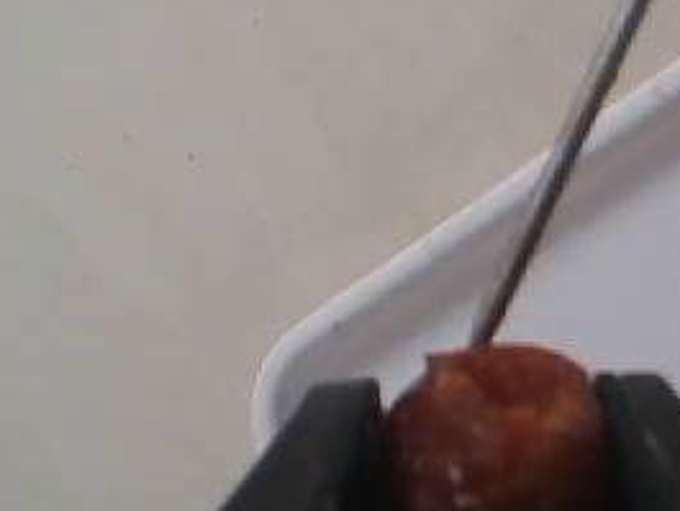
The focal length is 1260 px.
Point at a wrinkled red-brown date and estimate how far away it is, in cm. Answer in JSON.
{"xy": [499, 437], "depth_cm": 10.1}
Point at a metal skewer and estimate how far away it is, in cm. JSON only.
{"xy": [601, 75], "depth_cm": 29.3}
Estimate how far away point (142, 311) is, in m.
0.355
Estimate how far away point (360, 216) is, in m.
0.325
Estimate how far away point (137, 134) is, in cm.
34.8
